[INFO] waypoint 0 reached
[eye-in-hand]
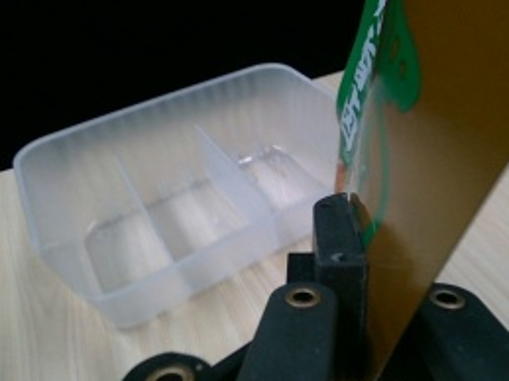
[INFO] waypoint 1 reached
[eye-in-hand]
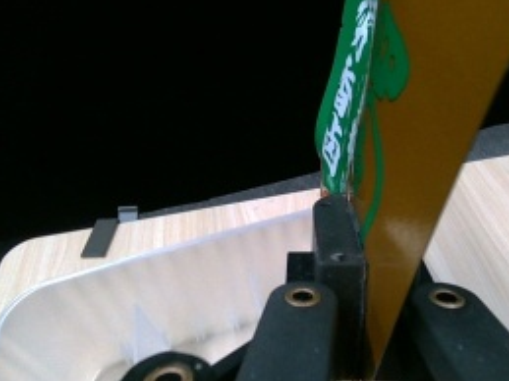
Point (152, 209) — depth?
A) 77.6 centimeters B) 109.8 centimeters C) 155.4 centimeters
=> B)
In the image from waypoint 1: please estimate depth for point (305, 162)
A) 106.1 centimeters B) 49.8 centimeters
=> A)
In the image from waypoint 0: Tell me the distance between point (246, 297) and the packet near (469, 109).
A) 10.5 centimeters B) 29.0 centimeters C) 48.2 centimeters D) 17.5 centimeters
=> B)
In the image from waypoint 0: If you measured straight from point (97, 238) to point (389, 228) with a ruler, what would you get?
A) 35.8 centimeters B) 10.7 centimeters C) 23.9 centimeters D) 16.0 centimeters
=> A)
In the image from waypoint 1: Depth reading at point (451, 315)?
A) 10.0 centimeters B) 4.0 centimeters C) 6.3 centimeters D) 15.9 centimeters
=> C)
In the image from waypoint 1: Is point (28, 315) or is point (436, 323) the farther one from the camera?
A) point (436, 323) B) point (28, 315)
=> B)
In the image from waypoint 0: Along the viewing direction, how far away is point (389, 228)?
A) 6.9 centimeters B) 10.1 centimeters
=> A)
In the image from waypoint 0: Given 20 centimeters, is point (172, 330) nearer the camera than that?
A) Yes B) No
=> B)
